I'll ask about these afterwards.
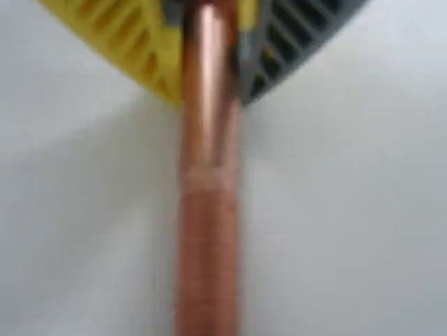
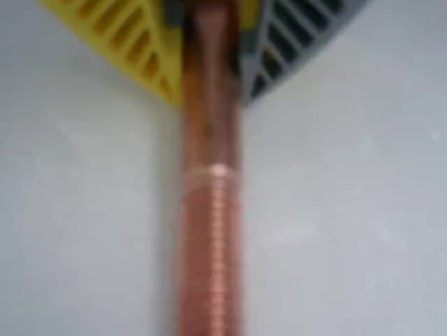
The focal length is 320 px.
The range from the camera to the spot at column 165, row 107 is 117 mm.
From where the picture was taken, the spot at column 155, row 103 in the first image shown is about 123 mm away.
